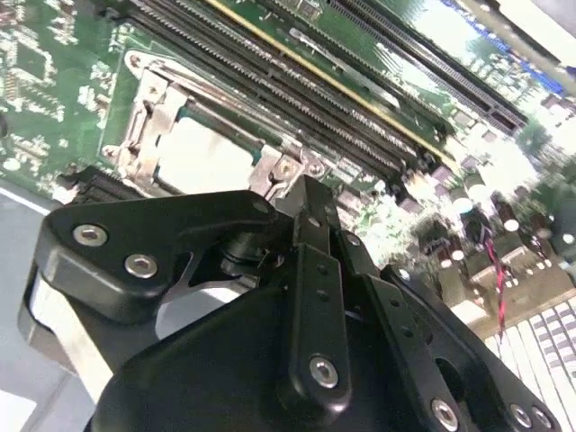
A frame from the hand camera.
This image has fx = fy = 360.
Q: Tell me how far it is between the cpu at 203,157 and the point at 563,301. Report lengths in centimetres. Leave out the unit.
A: 18.0
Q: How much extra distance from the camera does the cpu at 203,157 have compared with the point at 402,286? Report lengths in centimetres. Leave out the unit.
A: 6.5
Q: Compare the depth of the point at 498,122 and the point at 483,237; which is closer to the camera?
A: point at 498,122
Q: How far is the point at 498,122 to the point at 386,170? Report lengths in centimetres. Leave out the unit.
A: 4.9
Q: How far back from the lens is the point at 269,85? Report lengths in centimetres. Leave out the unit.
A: 15.3
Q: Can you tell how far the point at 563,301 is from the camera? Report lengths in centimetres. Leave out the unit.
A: 15.8
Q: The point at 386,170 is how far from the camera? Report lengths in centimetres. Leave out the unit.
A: 16.8
